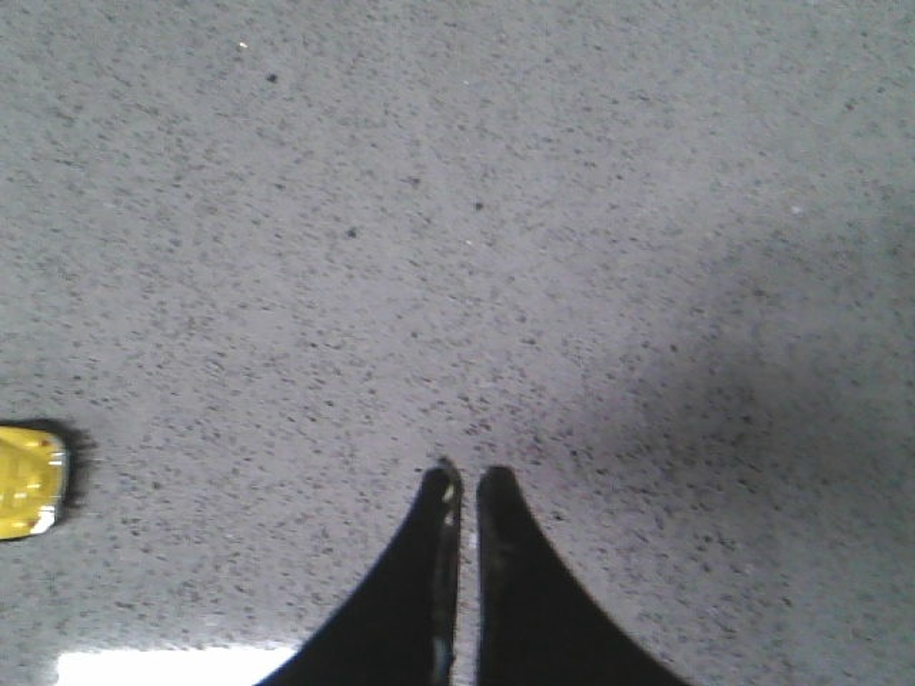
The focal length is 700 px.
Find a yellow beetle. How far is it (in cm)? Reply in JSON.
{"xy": [33, 456], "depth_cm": 29.7}
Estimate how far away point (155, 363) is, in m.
0.317
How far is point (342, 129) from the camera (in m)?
0.337
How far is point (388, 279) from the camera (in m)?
0.316
